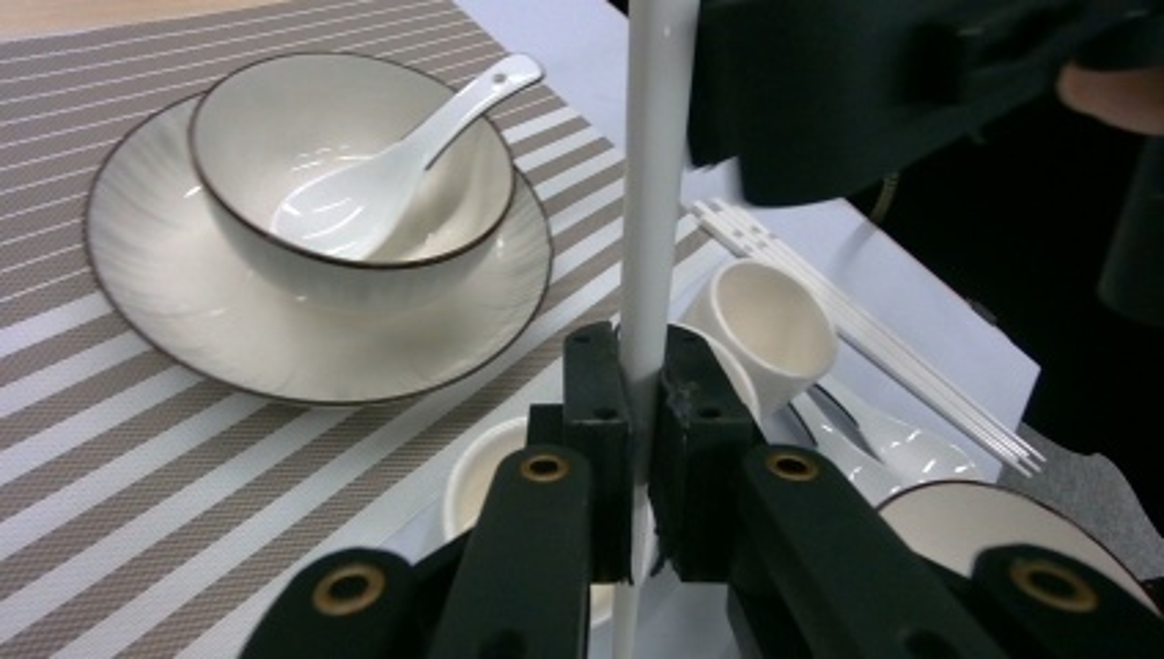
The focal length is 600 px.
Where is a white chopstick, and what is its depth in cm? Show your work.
Pixel: (728, 223)
Edge pixels: (706, 204), (1030, 471)
Apparent size = sqrt((1030 - 706)^2 + (471 - 204)^2) = 420 px
Real size: about 25.2 cm
Distance = focal length * real size / apparent size = 600 * 25.2 / 420 = 36.0 cm
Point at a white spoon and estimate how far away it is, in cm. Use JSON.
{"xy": [336, 215], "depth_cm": 24.9}
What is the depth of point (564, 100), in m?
0.41
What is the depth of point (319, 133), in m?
0.26
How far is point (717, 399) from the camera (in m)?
0.08
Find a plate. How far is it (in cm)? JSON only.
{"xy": [297, 350], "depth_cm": 24.5}
